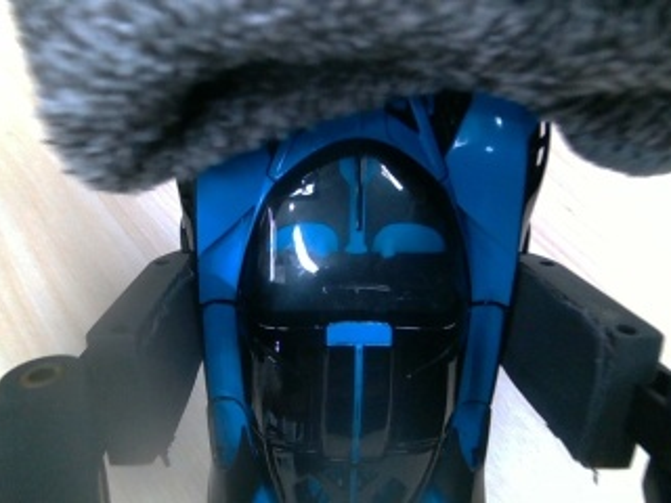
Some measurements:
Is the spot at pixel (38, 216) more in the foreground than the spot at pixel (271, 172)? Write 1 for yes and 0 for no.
0
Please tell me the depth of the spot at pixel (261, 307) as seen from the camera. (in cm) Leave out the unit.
7.6
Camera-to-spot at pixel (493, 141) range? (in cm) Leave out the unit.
7.3
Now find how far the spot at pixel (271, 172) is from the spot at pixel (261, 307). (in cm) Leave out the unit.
2.2
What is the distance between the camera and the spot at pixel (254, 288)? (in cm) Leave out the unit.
7.6
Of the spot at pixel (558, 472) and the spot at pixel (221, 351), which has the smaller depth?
spot at pixel (221, 351)
